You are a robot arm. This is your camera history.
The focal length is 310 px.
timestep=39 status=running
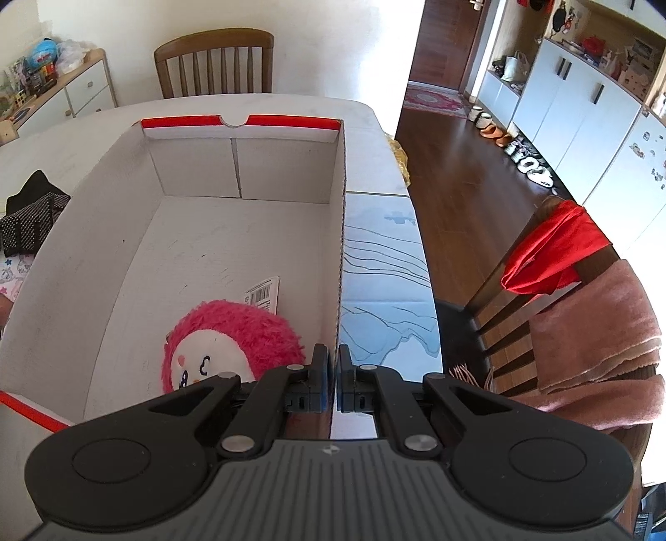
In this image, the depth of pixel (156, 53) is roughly 30.2 in.
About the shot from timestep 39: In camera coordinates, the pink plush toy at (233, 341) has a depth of 6.3 in.
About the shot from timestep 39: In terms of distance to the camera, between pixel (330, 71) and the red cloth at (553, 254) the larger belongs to pixel (330, 71).
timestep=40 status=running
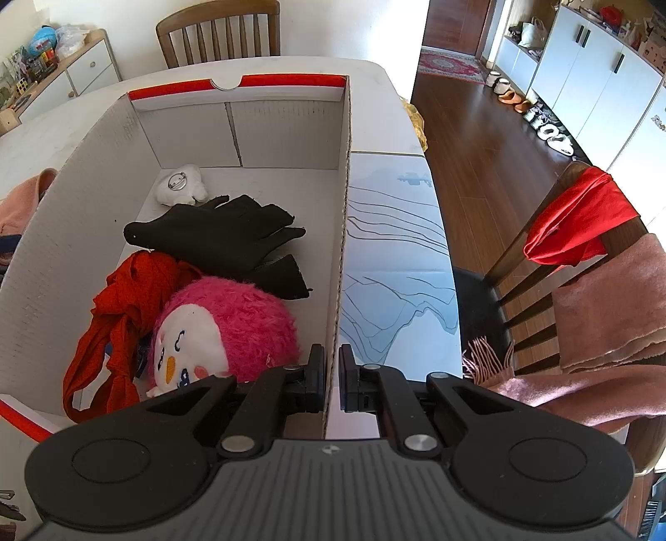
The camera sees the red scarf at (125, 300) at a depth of 6.1 in.
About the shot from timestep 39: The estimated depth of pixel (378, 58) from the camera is 39.7 in.
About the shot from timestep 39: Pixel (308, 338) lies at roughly 9.9 in from the camera.
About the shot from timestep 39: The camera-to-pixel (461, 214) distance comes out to 58.2 in.
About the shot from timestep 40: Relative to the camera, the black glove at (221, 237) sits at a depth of 7.9 in.
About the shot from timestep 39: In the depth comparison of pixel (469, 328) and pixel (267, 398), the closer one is pixel (267, 398).
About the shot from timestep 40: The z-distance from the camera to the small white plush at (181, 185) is 10.1 in.
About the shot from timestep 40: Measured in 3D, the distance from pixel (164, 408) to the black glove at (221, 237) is 6.1 in.
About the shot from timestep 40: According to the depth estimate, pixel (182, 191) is 10.1 in from the camera.
